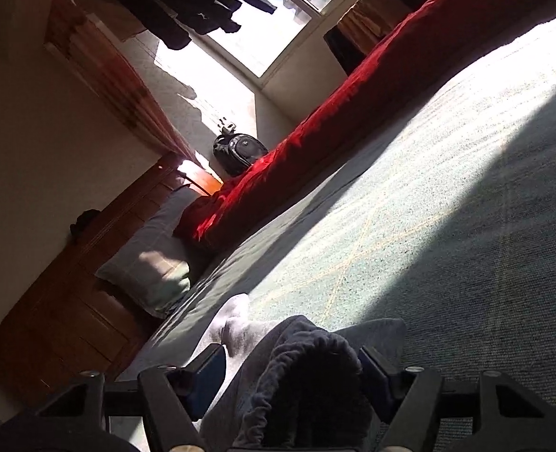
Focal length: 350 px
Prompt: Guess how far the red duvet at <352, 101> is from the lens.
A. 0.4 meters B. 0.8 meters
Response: B

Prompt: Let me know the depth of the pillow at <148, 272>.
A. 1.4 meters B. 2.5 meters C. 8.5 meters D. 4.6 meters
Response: A

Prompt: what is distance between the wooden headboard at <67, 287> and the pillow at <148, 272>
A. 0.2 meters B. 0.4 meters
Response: B

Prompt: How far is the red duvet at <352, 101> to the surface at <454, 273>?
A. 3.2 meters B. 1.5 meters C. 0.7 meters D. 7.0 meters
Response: C

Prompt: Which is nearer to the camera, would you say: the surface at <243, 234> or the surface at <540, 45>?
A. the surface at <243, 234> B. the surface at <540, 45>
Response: B

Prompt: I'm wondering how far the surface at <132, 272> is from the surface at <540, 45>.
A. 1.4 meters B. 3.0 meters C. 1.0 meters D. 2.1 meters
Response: A

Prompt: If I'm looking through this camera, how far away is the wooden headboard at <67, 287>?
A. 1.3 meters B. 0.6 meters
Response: A

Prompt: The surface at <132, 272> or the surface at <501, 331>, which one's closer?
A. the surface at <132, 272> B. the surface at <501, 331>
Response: B

